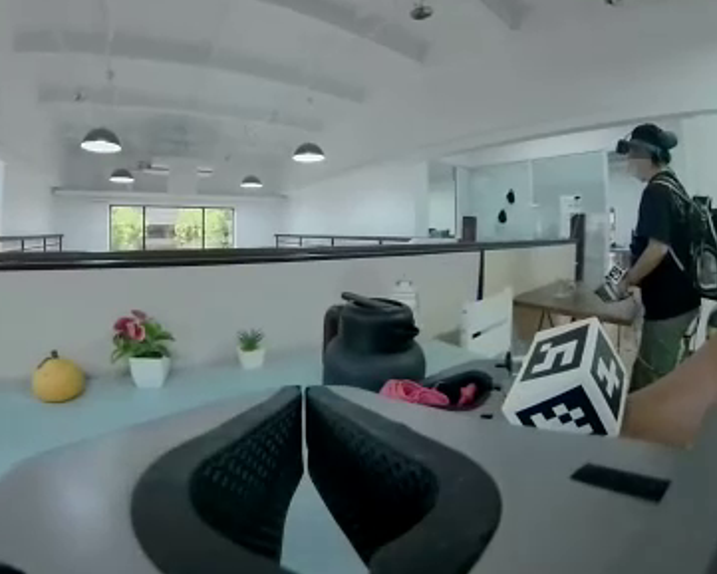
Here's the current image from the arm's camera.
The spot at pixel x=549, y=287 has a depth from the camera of 185.8 centimetres.
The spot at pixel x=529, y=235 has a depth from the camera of 481.6 centimetres.
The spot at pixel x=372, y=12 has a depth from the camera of 277.8 centimetres.
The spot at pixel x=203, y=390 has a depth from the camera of 53.4 centimetres.
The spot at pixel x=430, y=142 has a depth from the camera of 420.2 centimetres.
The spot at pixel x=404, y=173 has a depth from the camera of 499.5 centimetres.
